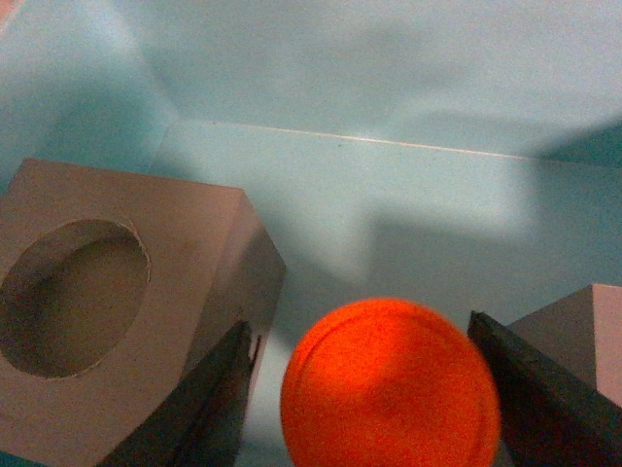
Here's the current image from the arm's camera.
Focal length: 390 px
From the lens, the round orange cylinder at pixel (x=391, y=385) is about 3.2 inches away.
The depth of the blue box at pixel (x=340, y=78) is 8.1 inches.
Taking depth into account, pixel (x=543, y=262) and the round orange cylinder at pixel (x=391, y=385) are 6.2 inches apart.
